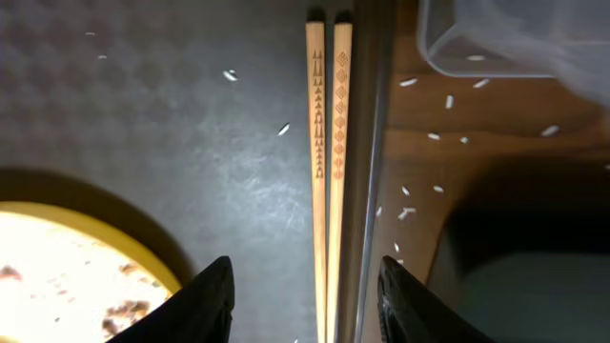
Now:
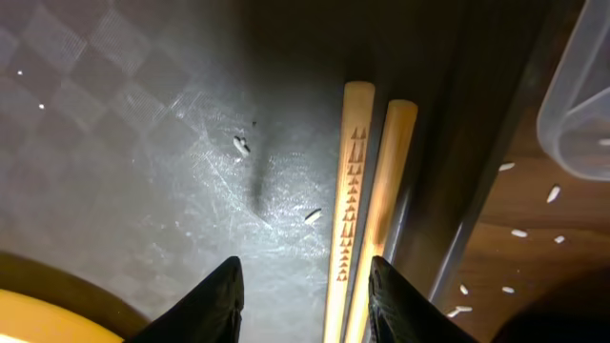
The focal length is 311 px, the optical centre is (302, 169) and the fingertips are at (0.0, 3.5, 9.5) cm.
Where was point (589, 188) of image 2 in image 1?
[474, 95]
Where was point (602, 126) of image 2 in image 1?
[468, 43]
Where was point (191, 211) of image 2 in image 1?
[200, 129]
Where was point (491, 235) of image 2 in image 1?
[412, 141]
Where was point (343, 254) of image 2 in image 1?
[318, 153]
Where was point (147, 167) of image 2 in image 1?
[169, 97]
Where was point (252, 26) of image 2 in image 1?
out of view
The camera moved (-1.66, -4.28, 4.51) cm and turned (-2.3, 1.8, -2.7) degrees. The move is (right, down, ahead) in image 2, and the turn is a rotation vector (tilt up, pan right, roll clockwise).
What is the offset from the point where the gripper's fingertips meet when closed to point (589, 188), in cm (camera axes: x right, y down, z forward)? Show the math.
In image 1: (474, 95)
Lens distortion: small
Corrected for the turn = (474, 95) rotated by (2.3, -1.8, 2.7) degrees = (467, 91)
Shift in x = 467 - 589 = -122 px
Pixels from centre = 467 - 302 = 165 px
Depth = (focal length · move right - pixels from centre · move ahead) / shift = (311 · (-1.66) - 165 · 4.51) / (-122) = (-516.26 - 744.15) / (-122) = -1260.41 / (-122) = 10.3 cm
Right of the camera ≈ 9.7 cm
Down from the camera ≈ 0.6 cm
From the fingertips = (right, down, depth) - fingertips = (9.7, 0.6, 10.3) - (0.0, 3.5, 9.5) = (9.7, -2.9, 0.8) cm
Would closing now pinch that exact spot? no
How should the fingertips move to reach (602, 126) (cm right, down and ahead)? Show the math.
In image 1: (468, 43)
Lens distortion: small
Corrected for the turn = (468, 43) rotated by (2.3, -1.8, 2.7) degrees = (464, 38)
Shift in x = 464 - 602 = -138 px
Pixels from centre = 464 - 302 = 162 px
Depth = (focal length · move right - pixels from centre · move ahead) / shift = (311 · (-1.66) - 162 · 4.51) / (-138) = (-516.26 - 730.62) / (-138) = -1246.88 / (-138) = 9.0 cm
Right of the camera ≈ 8.8 cm
Down from the camera ≈ -1.3 cm
From the fingertips = (right, down, depth) - fingertips = (8.8, -1.3, 9.0) - (0.0, 3.5, 9.5) = (8.8, -4.8, -0.5) cm
Would closing now pinch that exact spot? no
